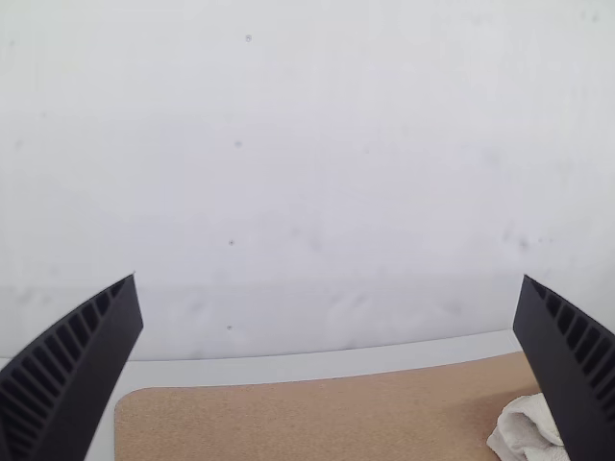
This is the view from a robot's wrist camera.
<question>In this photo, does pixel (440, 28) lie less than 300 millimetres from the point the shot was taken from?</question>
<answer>no</answer>
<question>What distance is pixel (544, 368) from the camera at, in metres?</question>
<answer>I'd say 0.112 metres.</answer>
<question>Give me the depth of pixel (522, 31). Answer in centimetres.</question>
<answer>That's 74.4 centimetres.</answer>
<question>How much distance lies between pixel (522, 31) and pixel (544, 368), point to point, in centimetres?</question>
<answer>The distance is about 77.5 centimetres.</answer>
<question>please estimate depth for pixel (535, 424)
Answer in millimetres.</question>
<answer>About 402 millimetres.</answer>
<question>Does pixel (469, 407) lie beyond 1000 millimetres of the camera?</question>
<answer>no</answer>
